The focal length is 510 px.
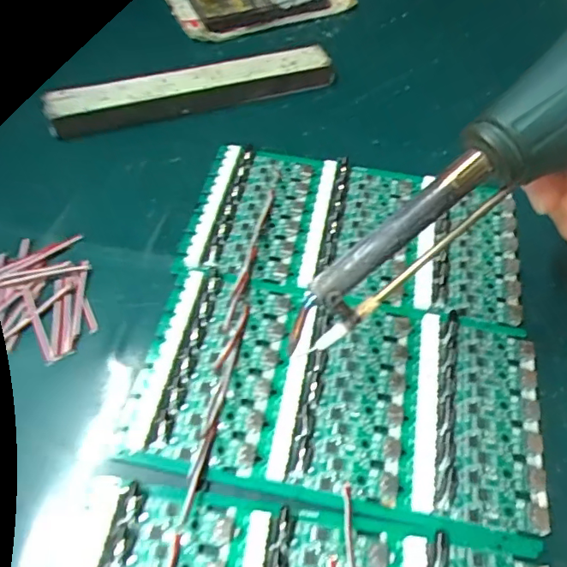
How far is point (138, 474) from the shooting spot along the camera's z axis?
22.3 cm

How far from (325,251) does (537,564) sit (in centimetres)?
17.5

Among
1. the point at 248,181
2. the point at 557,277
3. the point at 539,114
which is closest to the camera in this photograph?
the point at 539,114

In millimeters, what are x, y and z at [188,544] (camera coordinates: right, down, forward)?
(-39, 106, 208)

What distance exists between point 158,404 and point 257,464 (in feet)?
0.174

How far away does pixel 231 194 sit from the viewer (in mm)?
313

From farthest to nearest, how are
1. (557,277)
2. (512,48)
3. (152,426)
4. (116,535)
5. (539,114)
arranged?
(512,48)
(557,277)
(152,426)
(116,535)
(539,114)

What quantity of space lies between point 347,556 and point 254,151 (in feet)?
0.792

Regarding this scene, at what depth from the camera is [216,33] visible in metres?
0.412

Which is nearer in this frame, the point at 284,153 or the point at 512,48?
the point at 284,153

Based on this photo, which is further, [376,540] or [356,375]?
[356,375]

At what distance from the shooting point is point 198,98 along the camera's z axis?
0.357 metres

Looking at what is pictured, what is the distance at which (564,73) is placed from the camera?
0.182 meters

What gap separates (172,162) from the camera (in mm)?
338

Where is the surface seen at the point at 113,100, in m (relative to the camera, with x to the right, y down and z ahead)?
(-0.113, -0.121, 0.340)

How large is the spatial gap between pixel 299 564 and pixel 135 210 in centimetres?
21.3

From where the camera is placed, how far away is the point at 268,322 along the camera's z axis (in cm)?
26.8

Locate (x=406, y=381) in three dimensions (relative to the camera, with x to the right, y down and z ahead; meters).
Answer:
(0.061, 0.048, 0.253)

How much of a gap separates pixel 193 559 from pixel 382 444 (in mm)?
94

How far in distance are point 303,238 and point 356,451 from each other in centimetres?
12.4

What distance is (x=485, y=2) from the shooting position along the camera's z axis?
552 mm

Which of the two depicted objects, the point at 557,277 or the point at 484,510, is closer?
the point at 484,510

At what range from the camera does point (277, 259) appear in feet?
0.950
